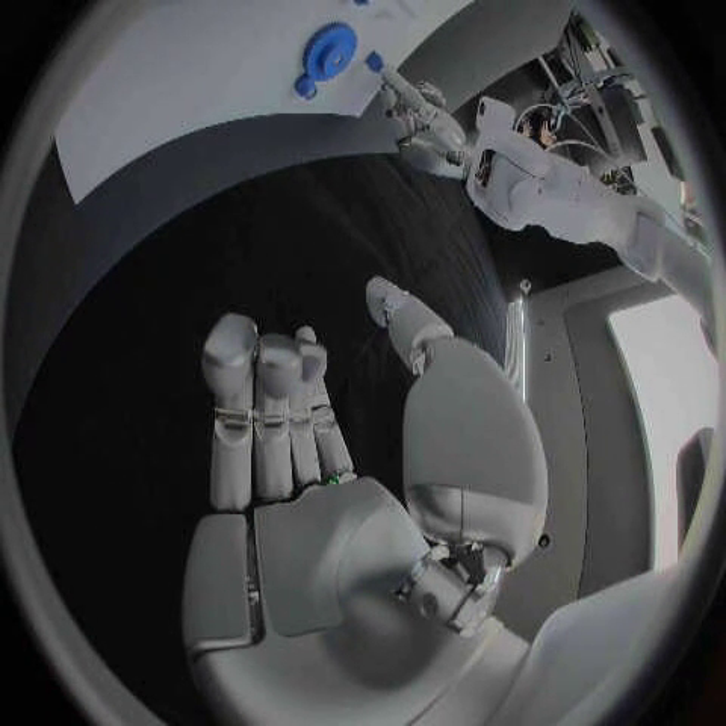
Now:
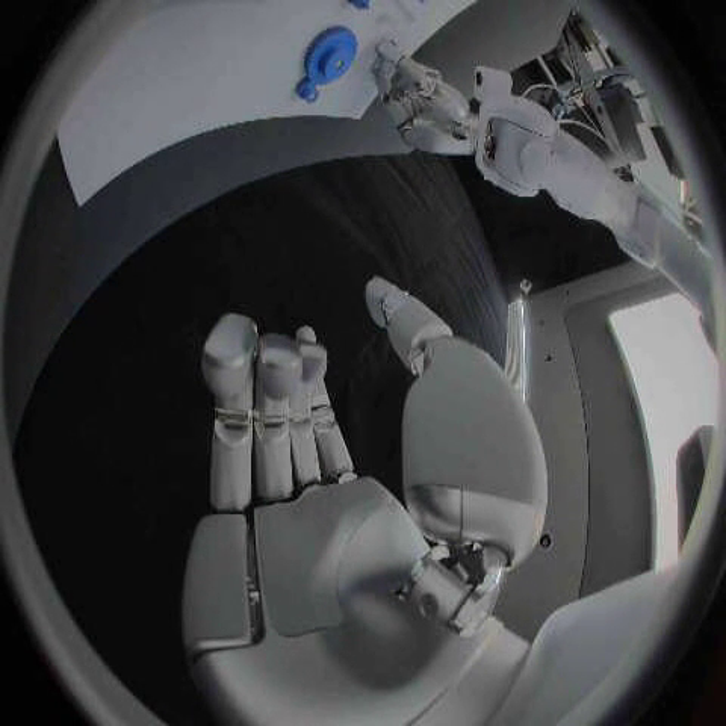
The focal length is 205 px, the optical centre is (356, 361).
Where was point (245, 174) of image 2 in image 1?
[245, 171]
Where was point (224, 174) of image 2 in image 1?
[224, 171]
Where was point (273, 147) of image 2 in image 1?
[273, 144]
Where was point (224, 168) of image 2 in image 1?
[224, 165]
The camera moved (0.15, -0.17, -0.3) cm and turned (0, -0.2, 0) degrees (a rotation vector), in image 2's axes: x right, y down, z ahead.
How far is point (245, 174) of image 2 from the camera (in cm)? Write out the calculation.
Match in image 1: (245, 171)
Lens distortion: too large to triangulate
Estimated depth ~ 22.5 cm
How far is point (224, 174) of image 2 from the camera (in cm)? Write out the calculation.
Match in image 1: (224, 171)
Lens distortion: too large to triangulate
Estimated depth ~ 19.3 cm
